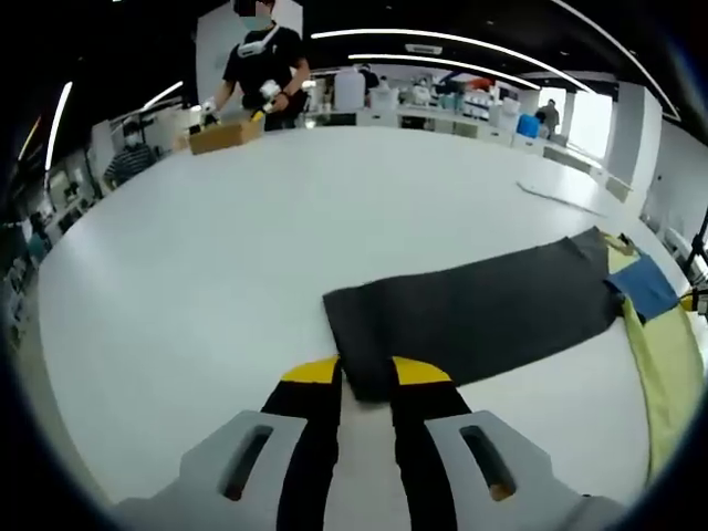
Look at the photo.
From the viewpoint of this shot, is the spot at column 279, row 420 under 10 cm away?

yes

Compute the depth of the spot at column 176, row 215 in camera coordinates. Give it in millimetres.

305 mm

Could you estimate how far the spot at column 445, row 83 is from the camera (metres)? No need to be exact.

4.40 m

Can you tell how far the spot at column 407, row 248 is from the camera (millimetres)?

226 mm

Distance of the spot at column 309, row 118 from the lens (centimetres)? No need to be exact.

223 cm

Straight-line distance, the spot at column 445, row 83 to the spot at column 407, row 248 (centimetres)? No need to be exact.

638 cm

